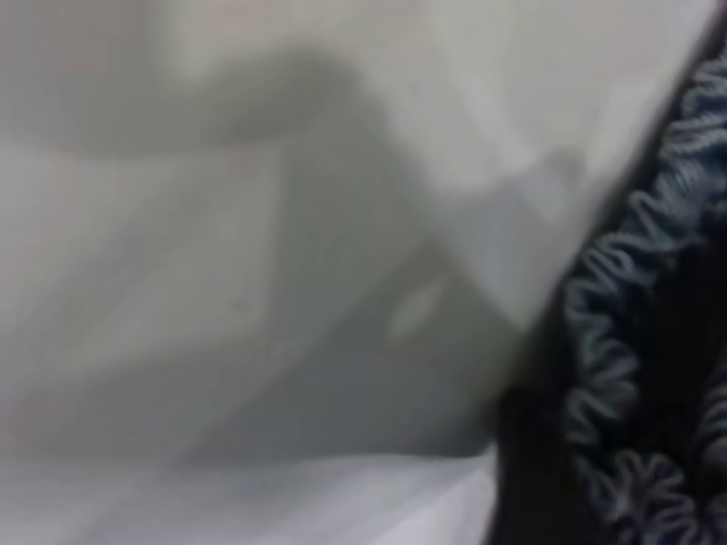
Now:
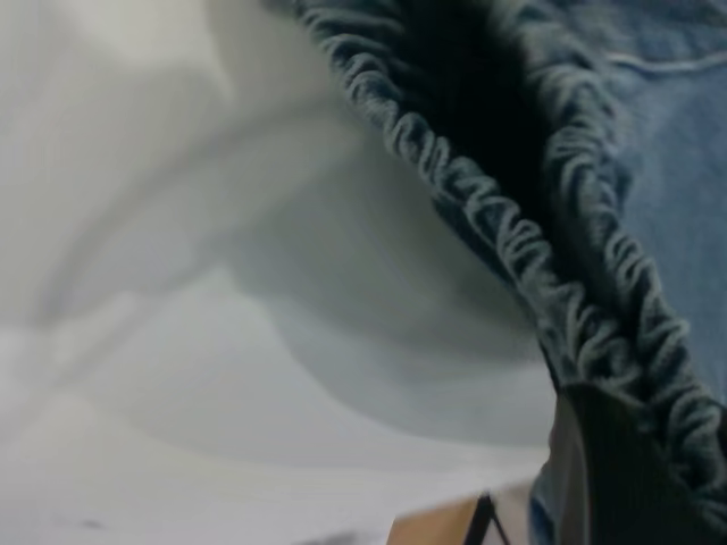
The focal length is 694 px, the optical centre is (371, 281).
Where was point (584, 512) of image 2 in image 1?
on the gripper
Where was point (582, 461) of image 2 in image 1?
on the gripper
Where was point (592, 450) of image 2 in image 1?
on the gripper
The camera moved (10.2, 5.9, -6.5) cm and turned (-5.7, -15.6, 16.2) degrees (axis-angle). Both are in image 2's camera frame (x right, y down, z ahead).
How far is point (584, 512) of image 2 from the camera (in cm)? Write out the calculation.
In image 1: it moves with the camera, so can't triangulate
Depth by eye ~ 8.9 cm
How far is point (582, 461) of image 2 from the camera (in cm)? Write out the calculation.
In image 1: it moves with the camera, so can't triangulate
Depth by eye ~ 10.2 cm
